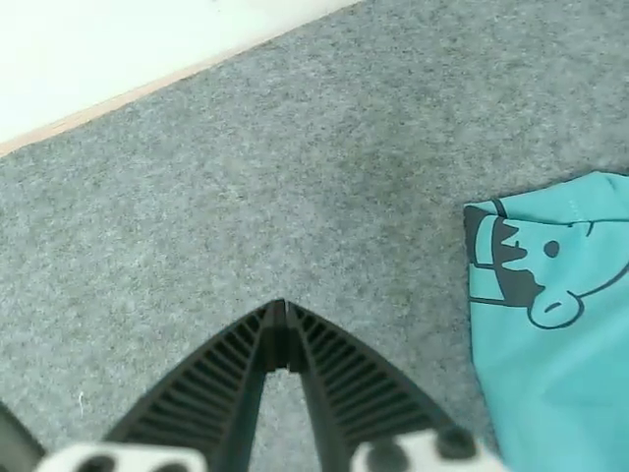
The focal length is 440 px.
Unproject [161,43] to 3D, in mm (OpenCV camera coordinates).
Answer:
(-116, -148, 342)

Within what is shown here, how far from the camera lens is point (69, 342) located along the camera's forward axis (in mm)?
291

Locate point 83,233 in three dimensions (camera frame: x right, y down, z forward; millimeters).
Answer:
(-160, -2, 309)

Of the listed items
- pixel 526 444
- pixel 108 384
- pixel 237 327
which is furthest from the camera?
pixel 108 384

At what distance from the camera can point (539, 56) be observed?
0.991ft

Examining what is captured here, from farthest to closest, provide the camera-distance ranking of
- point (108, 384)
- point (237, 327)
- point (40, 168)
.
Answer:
point (40, 168)
point (108, 384)
point (237, 327)

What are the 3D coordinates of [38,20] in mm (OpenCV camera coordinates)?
(-225, -178, 363)

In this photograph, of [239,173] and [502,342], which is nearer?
[502,342]

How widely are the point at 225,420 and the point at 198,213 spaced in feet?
0.762

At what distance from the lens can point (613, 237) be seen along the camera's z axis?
0.855 ft

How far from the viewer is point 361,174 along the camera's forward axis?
297 mm

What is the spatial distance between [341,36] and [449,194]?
0.462 feet

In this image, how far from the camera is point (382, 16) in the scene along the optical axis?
0.324m

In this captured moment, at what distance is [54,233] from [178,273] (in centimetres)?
9.7

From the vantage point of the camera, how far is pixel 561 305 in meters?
0.252

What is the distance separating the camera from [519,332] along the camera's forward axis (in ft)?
0.842

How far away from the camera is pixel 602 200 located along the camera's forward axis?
0.869 ft

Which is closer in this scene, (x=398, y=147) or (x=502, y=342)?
(x=502, y=342)

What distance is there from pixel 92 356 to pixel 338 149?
210 millimetres

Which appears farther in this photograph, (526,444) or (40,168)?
(40,168)

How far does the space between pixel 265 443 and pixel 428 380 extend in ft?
0.339

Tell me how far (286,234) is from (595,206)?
18.8 cm

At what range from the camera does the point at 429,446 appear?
0.243 feet
